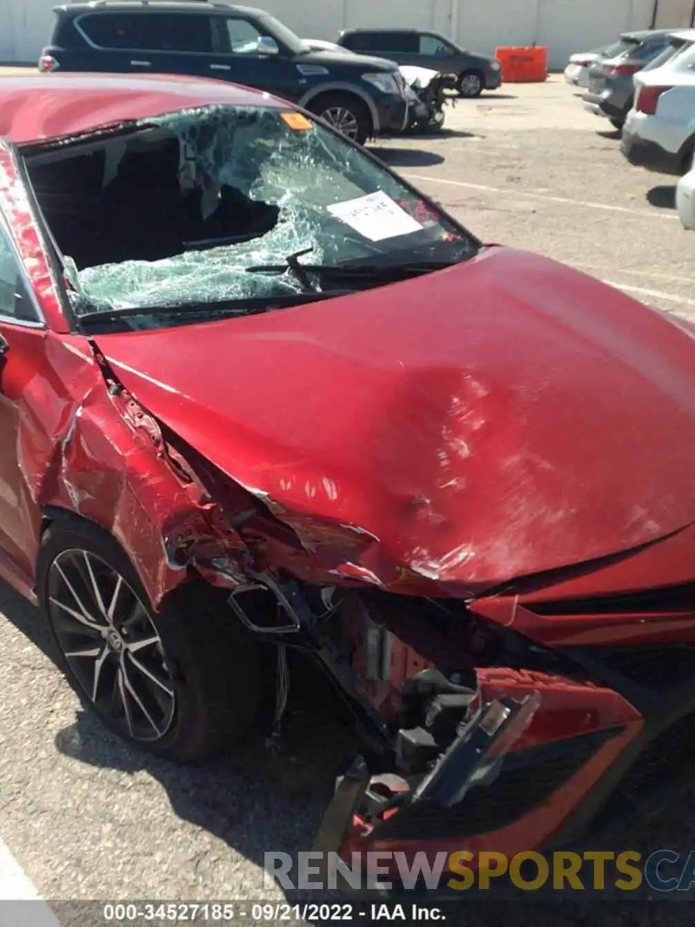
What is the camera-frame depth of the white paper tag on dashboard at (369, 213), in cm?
355.5
